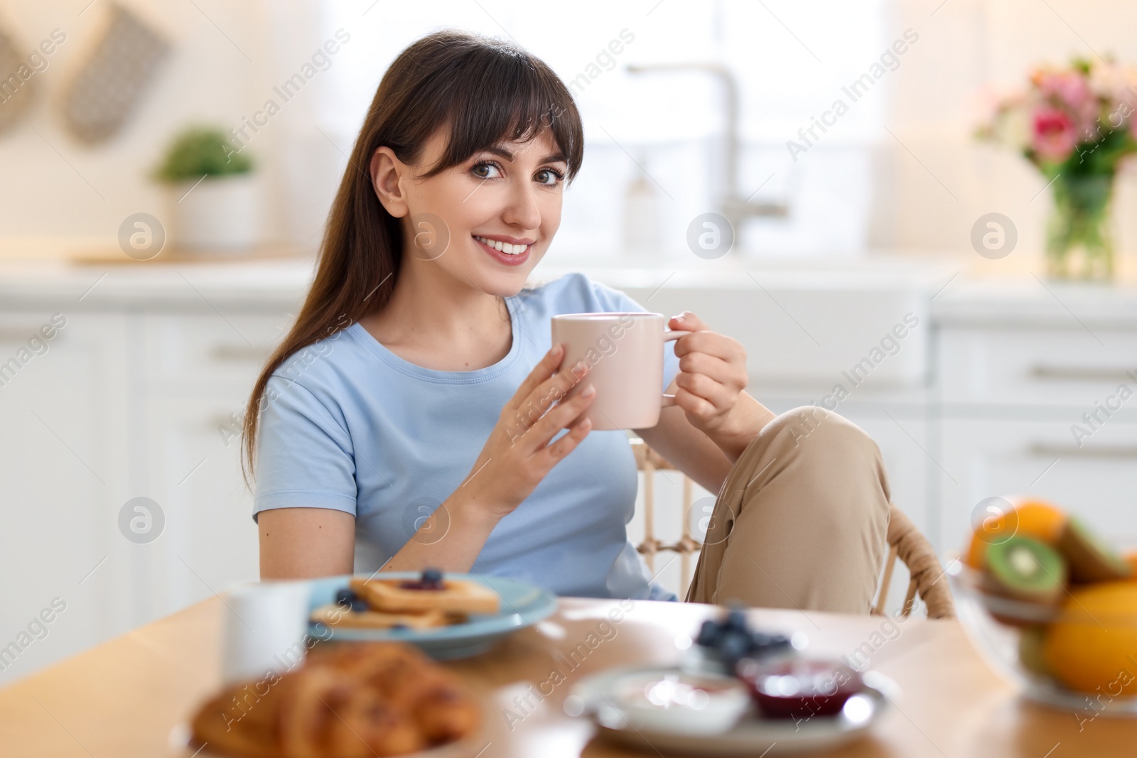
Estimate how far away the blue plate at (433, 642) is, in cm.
198.6
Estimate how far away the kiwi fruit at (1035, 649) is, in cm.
187.2
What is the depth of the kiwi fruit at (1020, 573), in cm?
186.4
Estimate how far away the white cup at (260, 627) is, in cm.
188.3
